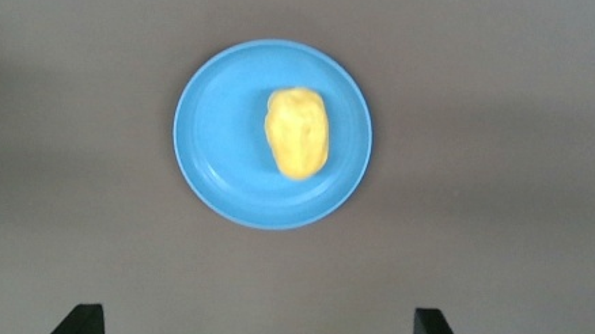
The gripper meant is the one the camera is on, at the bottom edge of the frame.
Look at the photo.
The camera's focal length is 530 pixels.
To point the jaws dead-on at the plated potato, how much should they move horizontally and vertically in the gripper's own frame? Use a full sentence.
To aim the arm at the plated potato, jog it 0.5 inches right and 0.7 inches up.
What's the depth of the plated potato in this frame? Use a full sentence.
The camera sees the plated potato at a depth of 19.3 inches.
